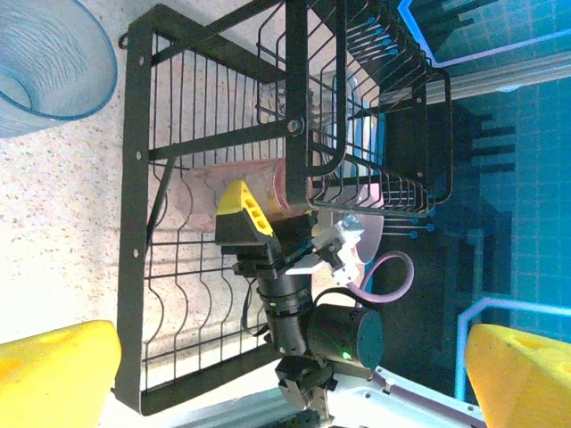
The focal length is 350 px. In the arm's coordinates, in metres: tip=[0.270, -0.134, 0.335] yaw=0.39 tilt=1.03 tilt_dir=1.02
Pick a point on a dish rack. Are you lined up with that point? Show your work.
Dish rack: pixel (209, 102)
Going straight down, the gripper lands: left of the image
Offset right in the image ~ 0.227 m
Offset up in the image ~ 0.207 m
Image right, in the arm's axes = (cos(yaw), sin(yaw)) = (cos(0.39), sin(0.39)) = (0.925, 0.380)
Image up, in the arm's axes = (-sin(yaw), cos(yaw)) = (-0.380, 0.925)
Move = offset right * image right + offset up * image up = 0.227 * (0.925, 0.380) + 0.207 * (-0.380, 0.925) = (0.131, 0.278) m
Goal = tip + move = (0.270, -0.134) + (0.131, 0.278) = (0.401, 0.144) m
Distance to move = sqrt(0.131**2 + 0.278**2) = 0.307 m
Lined up (within 0.02 m)? 0.307 >= 0.02, so no
